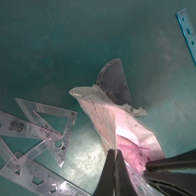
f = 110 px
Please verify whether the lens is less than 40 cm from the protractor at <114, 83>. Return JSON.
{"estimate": true}
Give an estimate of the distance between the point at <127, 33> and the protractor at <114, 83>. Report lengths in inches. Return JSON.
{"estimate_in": 3.4}
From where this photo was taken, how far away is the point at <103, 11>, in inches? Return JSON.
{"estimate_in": 7.0}
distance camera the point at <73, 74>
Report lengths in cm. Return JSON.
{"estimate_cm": 17.2}
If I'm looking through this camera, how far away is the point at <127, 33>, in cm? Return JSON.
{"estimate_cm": 18.5}
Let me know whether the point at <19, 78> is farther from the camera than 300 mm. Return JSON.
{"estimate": false}
